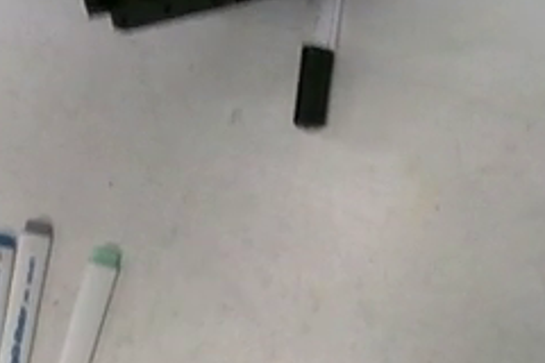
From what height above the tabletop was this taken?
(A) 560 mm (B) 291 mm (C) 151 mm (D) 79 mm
B
